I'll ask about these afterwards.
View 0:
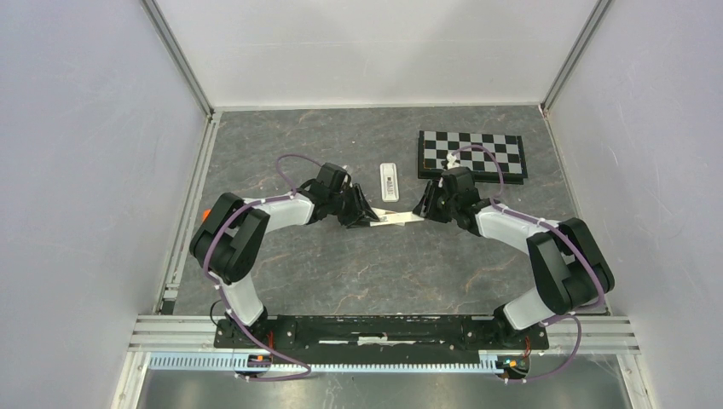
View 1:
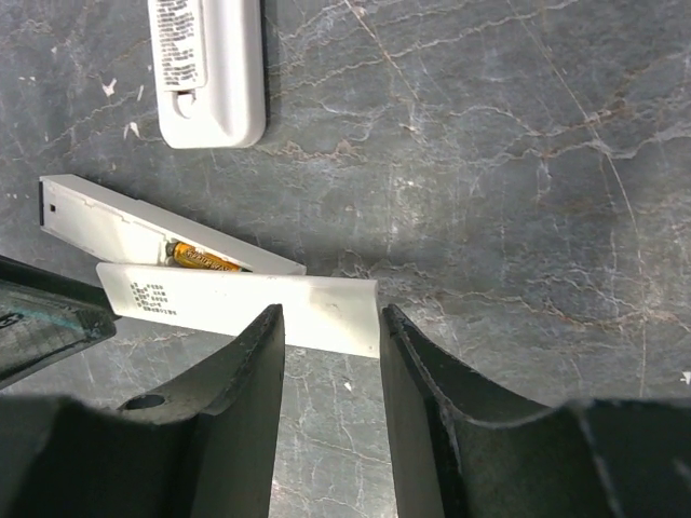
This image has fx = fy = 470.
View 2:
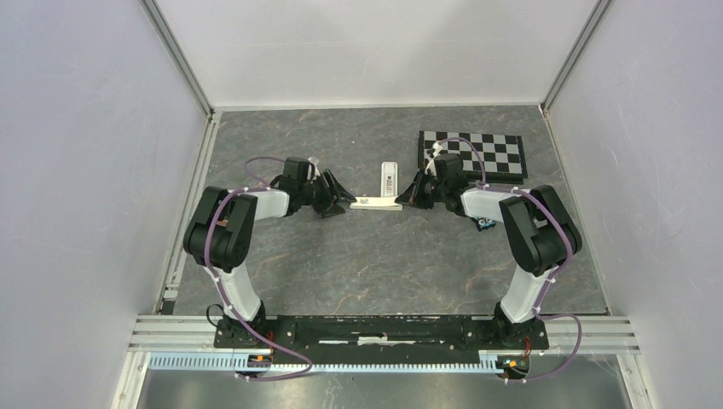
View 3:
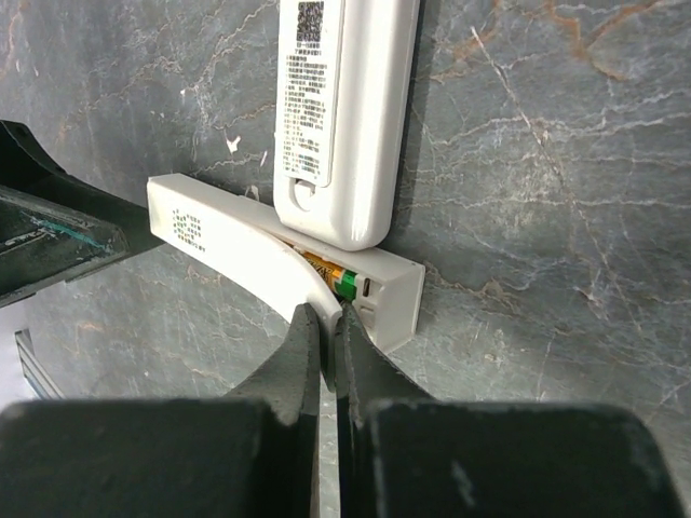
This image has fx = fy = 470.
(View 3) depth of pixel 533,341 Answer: Roughly 138 mm
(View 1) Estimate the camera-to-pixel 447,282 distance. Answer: Roughly 168 mm
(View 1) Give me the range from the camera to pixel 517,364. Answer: Roughly 163 mm
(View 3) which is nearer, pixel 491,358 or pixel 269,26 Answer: Pixel 491,358
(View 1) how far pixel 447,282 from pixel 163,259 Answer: Roughly 121 mm
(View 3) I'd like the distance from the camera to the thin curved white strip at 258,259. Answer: Roughly 169 mm
